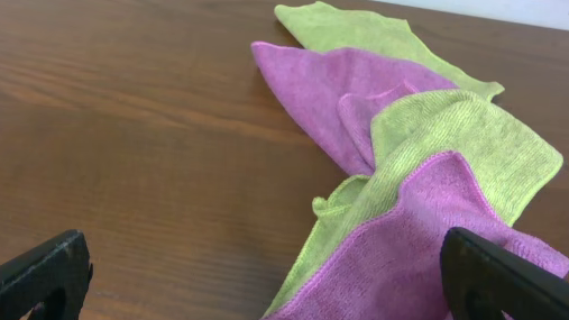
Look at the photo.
Prompt: Along the gripper's forward direction, how far do the fingertips have left to the lilac cloth at (373, 288), in millimeters?
Response: 72

Prompt: L/R offset to the lilac cloth at (373, 288) from the tips, in millimeters?
Response: 62 right

Prompt: Up or down in the image to point at the lilac cloth at (373, 288)?
Response: down

